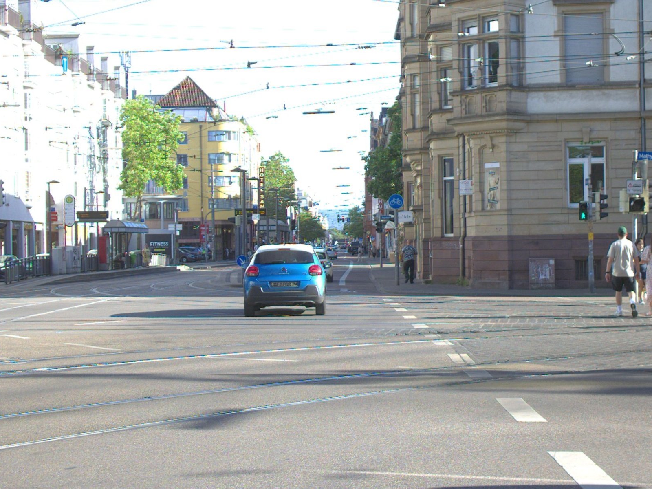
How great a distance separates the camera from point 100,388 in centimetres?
1478

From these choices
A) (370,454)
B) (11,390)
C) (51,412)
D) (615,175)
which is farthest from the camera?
(615,175)

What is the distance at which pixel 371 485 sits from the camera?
890cm

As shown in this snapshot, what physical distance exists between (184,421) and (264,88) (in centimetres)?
2209

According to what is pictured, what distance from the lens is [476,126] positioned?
44.9 m

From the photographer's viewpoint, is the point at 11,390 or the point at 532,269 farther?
the point at 532,269

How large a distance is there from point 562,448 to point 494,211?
35.0 m

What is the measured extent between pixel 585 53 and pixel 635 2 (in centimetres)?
220

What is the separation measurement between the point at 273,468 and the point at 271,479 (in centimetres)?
43

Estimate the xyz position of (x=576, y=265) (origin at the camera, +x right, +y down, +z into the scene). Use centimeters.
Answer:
(789, 66, 4407)

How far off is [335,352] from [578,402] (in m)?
7.04

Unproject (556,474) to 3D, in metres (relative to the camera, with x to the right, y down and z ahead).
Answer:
(1.54, 1.52, 9.32)

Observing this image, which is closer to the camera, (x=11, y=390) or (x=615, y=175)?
(x=11, y=390)

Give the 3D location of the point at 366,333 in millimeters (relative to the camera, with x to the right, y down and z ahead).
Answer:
(708, 1523, 24203)

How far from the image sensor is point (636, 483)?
9.12m

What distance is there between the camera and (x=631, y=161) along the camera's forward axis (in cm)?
4387

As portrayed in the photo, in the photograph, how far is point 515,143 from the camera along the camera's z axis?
4441 cm

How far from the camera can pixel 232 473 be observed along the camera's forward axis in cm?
941

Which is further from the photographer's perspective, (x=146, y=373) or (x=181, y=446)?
(x=146, y=373)

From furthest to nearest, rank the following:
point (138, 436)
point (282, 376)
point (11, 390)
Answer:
point (282, 376)
point (11, 390)
point (138, 436)

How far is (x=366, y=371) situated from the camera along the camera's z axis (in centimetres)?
1661

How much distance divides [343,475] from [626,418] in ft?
12.7

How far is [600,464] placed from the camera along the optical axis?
32.0 feet
